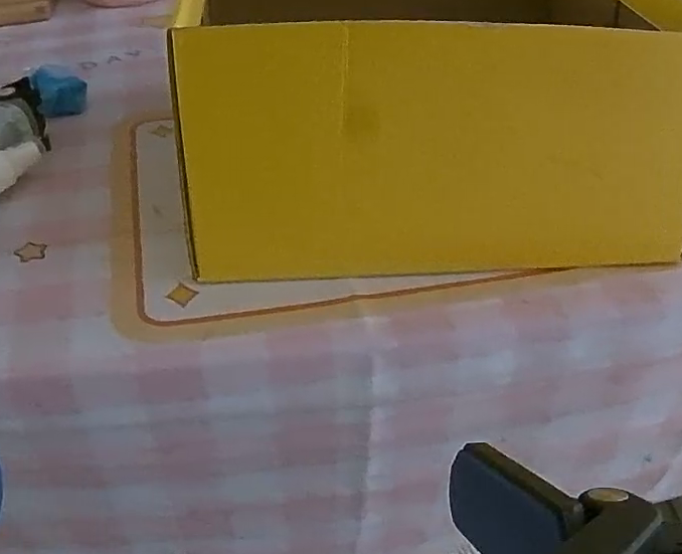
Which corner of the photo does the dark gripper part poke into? It pokes into the bottom right corner.
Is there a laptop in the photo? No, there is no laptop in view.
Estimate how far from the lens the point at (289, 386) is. 304 mm
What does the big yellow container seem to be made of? It seems to be made of cardboard.
